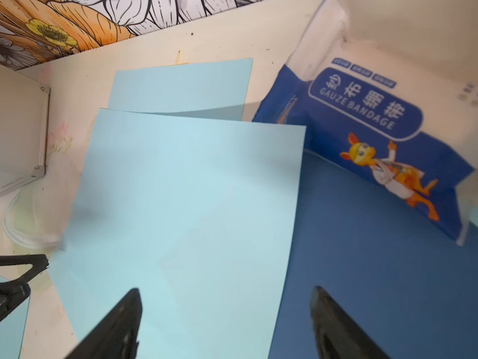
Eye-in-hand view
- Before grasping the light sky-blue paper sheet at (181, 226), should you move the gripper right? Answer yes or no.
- No
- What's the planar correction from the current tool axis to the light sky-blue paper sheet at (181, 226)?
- Left 4.5 cm, down 5.8 cm
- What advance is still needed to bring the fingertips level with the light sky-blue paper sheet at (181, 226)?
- ~11.2 cm
